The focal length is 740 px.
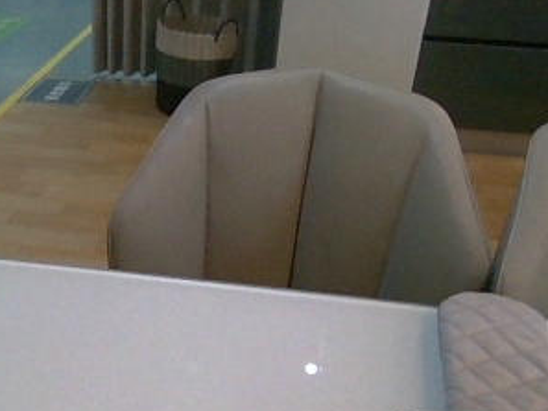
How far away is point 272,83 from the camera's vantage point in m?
0.898

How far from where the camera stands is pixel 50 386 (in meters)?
0.628

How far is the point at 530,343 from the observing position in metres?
0.710

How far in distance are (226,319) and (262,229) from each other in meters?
0.188

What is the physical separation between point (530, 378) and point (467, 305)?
115 mm

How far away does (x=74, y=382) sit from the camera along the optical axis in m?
0.637

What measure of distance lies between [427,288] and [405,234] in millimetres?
69

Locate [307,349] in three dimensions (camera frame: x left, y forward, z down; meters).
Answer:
(-0.031, 0.722, 0.141)

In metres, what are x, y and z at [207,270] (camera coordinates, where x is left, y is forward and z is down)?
(0.086, 0.935, 0.083)

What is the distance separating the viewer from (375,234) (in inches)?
36.26

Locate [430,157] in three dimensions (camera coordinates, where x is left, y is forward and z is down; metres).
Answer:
(-0.176, 0.890, -0.053)

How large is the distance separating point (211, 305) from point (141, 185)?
0.561ft

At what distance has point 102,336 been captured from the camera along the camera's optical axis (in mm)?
711

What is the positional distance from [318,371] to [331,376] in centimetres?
1.4

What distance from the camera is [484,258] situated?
882mm

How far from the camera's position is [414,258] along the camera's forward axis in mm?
905

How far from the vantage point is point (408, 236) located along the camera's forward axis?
2.980ft

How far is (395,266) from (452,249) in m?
0.074
